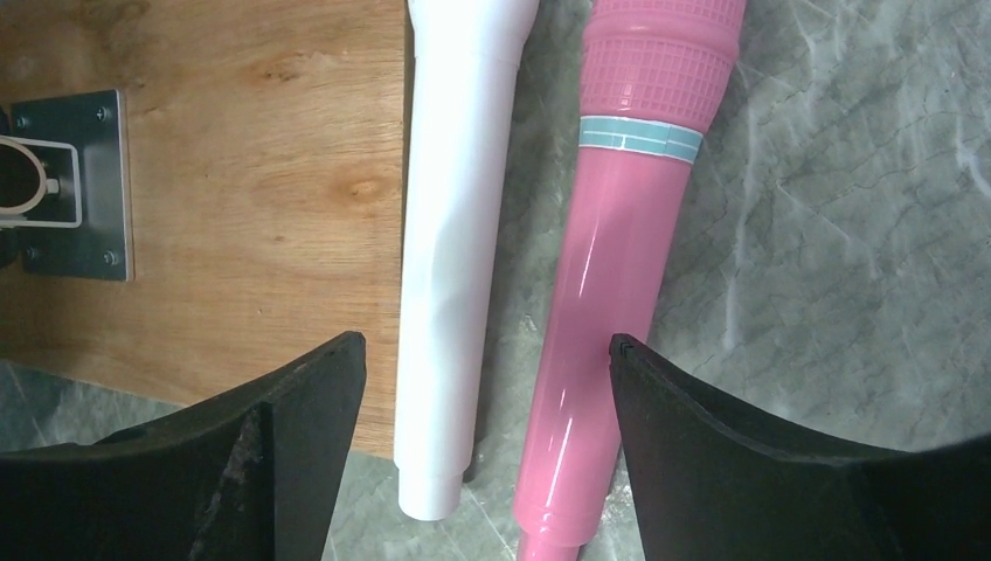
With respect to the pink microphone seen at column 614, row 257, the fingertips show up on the left side of the frame.
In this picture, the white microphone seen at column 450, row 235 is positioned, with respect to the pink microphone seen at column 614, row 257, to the left.
